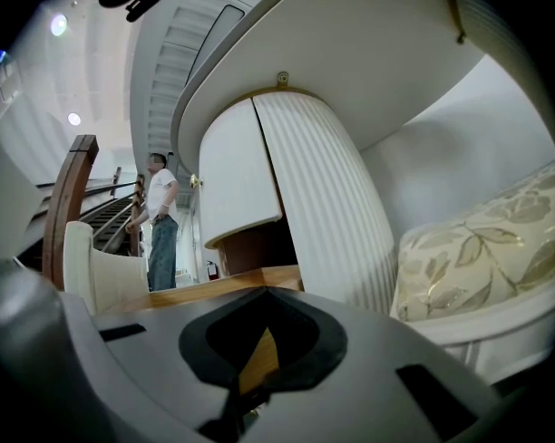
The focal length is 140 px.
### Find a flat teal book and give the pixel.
I can't find the flat teal book in this picture.

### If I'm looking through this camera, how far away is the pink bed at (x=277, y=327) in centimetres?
I don't see the pink bed anywhere in the frame.

### Point to a fluted column.
(x=332, y=220)

